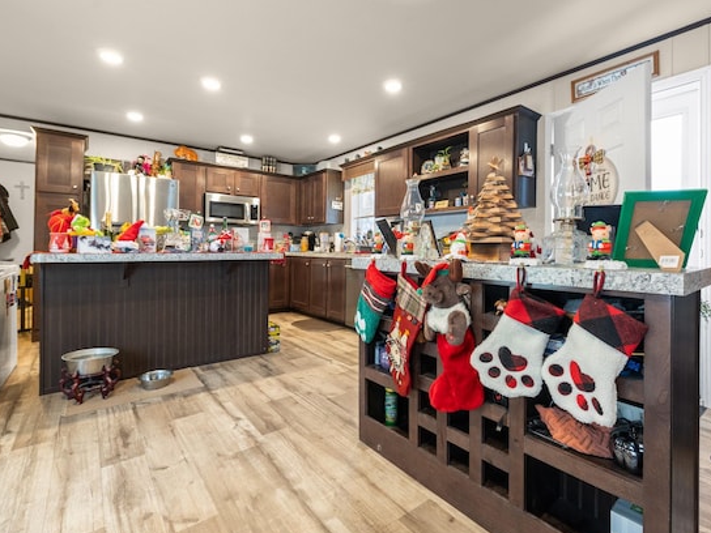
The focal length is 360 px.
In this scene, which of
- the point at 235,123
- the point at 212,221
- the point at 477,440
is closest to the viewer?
the point at 477,440

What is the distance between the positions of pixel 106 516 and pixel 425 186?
374 cm

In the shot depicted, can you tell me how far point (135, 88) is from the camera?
131 inches

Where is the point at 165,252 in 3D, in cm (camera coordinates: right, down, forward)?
(-141, -10, 269)

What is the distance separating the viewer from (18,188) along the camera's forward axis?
473 centimetres

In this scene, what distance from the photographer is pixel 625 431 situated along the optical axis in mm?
975

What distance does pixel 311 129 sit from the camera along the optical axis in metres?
4.47

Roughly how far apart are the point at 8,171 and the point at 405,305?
5855 mm

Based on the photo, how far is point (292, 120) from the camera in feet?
13.6

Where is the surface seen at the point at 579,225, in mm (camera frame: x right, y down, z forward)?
(806, -147, 1252)

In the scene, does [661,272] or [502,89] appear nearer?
[661,272]

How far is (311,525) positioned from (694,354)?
4.29ft

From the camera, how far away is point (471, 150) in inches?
130

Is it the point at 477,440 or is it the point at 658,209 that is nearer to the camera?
the point at 658,209

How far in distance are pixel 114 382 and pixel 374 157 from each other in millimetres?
3479

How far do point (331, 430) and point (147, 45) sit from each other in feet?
9.61

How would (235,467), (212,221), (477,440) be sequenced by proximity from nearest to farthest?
(477,440), (235,467), (212,221)

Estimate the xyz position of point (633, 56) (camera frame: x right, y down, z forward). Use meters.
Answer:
(2.02, -1.52, 2.52)

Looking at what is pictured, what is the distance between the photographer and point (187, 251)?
286 centimetres

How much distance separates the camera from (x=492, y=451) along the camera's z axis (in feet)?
3.97

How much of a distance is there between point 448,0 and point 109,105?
3513mm

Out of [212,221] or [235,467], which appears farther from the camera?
[212,221]

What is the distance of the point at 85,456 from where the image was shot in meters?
1.70
